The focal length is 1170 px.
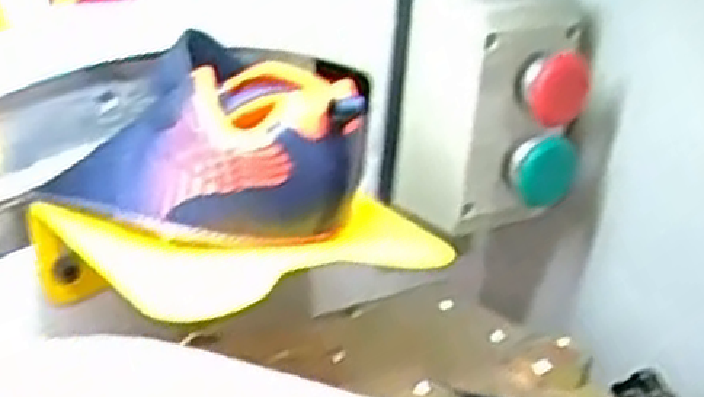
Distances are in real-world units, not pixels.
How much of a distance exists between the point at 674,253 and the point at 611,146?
0.070m

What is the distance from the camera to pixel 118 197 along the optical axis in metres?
0.497

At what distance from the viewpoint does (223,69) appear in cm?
54.7

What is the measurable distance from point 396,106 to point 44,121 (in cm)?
18.9

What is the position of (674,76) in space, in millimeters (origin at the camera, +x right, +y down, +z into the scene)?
(168, -64, 603)

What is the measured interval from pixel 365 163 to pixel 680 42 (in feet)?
0.606

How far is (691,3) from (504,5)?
0.318 ft

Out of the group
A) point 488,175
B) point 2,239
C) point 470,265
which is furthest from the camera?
point 470,265

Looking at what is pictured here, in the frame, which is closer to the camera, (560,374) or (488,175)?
(560,374)

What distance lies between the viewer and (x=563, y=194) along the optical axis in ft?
2.138

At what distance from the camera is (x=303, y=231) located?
50.4 cm

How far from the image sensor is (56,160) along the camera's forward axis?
54.7 cm

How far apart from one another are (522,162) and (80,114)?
0.226m

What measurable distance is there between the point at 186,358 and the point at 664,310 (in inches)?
16.64

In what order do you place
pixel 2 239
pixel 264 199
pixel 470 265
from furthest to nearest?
pixel 470 265 → pixel 2 239 → pixel 264 199

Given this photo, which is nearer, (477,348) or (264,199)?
(264,199)

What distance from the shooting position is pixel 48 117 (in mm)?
558

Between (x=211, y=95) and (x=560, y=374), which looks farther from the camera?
(x=560, y=374)

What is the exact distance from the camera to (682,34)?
59.7 centimetres

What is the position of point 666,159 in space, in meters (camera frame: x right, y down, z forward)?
(0.167, -0.021, 0.613)

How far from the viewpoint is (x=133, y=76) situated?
0.577 metres

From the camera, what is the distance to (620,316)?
0.657 metres

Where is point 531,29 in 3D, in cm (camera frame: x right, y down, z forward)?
(9.2, -8.6, 59.7)
